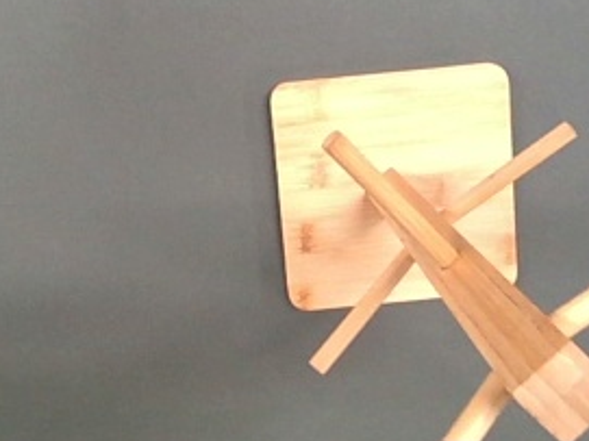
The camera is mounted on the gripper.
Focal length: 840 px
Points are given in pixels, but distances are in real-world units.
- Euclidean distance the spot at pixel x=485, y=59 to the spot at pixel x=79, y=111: 28 cm
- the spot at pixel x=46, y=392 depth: 61 cm
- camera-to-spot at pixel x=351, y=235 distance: 59 cm
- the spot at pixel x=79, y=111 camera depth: 57 cm
